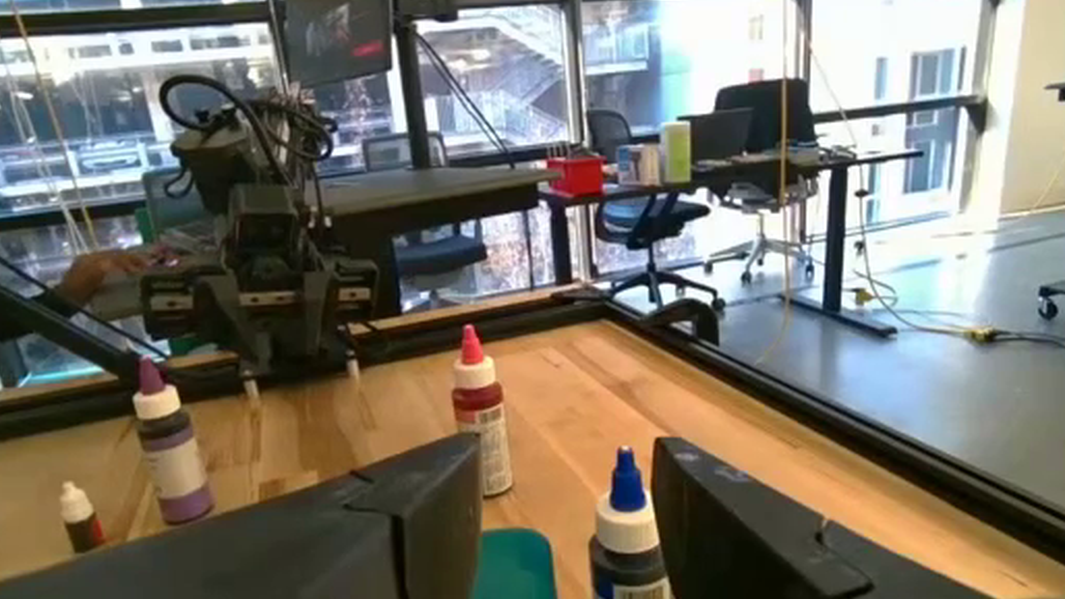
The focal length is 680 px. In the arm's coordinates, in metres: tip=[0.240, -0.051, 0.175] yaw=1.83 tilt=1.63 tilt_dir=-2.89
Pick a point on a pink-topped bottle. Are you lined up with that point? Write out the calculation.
Pink-topped bottle: at (479, 390)
Spot straight below the gripper: below the image
Gap right in the image ≈ -0.046 m
Gap up in the image ≈ 0.314 m
Image right, in the arm's axes = (cos(yaw), sin(yaw)) = (cos(1.83), sin(1.83)) = (-0.256, 0.967)
Image up, in the arm's axes = (-sin(yaw), cos(yaw)) = (-0.967, -0.256)
Move = gap right × image right + gap up × image up = -0.046 × (-0.256, 0.967) + 0.314 × (-0.967, -0.256) = (-0.292, -0.125) m
Goal = tip + move = (0.240, -0.051) + (-0.292, -0.125) = (-0.052, -0.176) m
Distance to move = √((-0.292)² + (-0.125)²) = 0.318 m
Lined up (within 0.02 m)? 0.318 ≥ 0.02, so no
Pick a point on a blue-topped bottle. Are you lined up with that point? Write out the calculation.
Blue-topped bottle: at (630, 585)
Spot straight below the gripper: below the image
Gap right in the image ≈ 0.022 m
Gap up in the image ≈ 0.129 m
Image right, in the arm's axes = (cos(yaw), sin(yaw)) = (cos(1.83), sin(1.83)) = (-0.256, 0.967)
Image up, in the arm's axes = (-sin(yaw), cos(yaw)) = (-0.967, -0.256)
Move = gap right × image right + gap up × image up = 0.022 × (-0.256, 0.967) + 0.129 × (-0.967, -0.256) = (-0.130, -0.012) m
Goal = tip + move = (0.240, -0.051) + (-0.130, -0.012) = (0.110, -0.063) m
Distance to move = √((-0.130)² + (-0.012)²) = 0.131 m
Lined up (within 0.02 m)? 0.131 ≥ 0.02, so no
